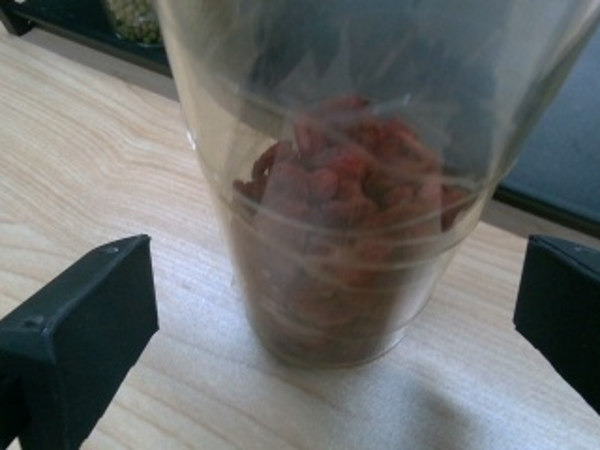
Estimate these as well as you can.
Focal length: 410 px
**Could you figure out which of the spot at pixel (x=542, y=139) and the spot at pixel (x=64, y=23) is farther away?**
spot at pixel (x=64, y=23)

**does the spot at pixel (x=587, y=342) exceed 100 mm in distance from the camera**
nope

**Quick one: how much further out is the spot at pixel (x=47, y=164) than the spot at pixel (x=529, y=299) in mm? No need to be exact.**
96

